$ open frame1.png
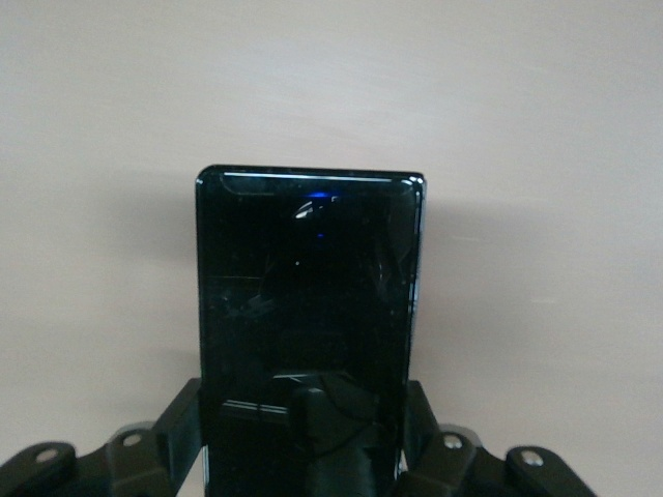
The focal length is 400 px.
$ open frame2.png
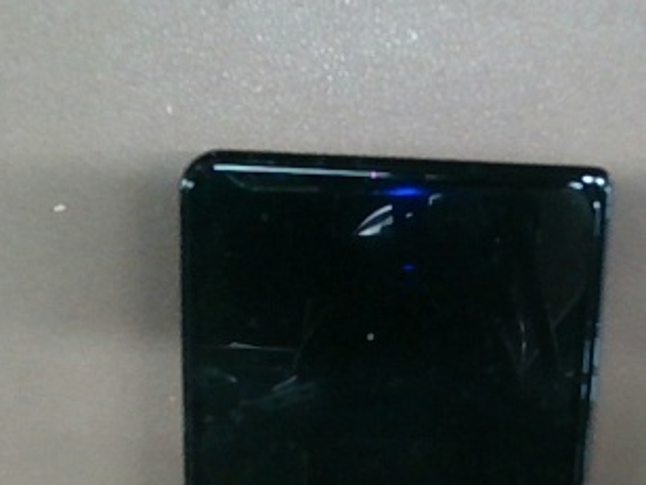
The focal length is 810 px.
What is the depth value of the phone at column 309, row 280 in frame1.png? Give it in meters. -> 0.128m
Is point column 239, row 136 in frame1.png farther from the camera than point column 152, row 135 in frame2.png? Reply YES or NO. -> YES
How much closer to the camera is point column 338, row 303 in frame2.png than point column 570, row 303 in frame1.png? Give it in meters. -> 0.047m
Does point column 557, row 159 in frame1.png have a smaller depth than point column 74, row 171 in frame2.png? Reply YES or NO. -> NO
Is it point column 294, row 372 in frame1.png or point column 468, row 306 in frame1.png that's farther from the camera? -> point column 468, row 306 in frame1.png
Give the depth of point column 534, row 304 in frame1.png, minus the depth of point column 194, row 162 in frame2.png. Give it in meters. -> 0.047m
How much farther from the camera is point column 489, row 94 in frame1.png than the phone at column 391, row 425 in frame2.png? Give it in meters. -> 0.028m
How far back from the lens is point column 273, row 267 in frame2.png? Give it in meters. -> 0.135m
